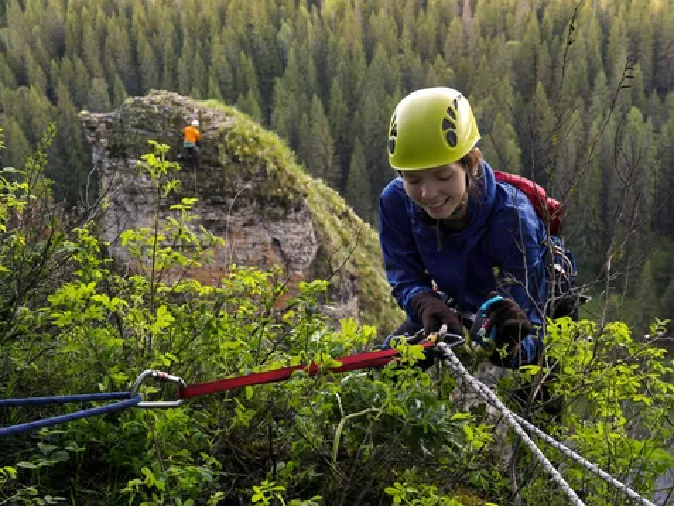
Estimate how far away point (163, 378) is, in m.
2.355
